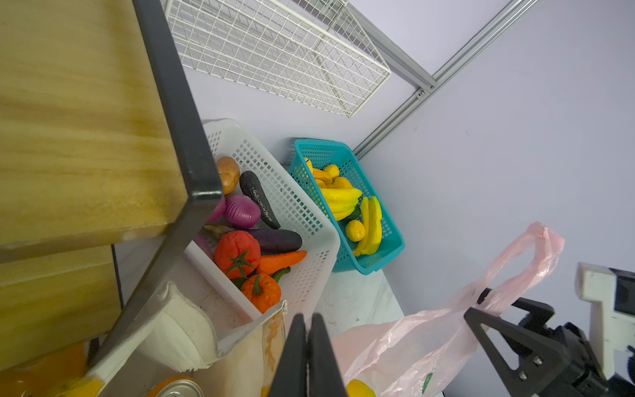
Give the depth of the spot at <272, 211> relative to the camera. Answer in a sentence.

From the viewpoint of this photo, the spot at <272, 211> is 55.9 centimeters away.

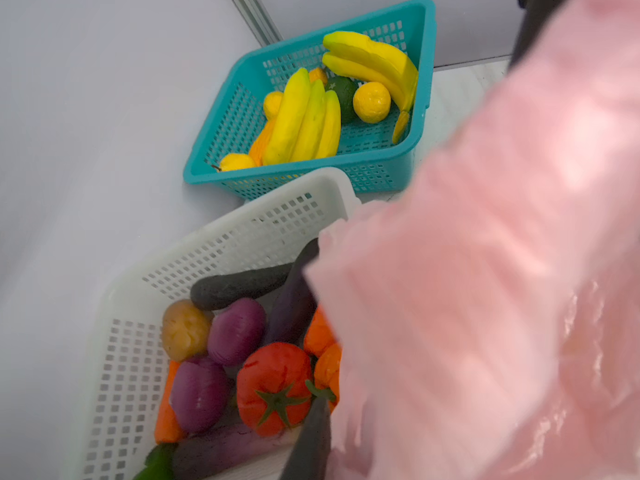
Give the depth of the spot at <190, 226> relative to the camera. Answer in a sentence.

From the viewpoint of this photo, the spot at <190, 226> is 52.4 centimeters away.

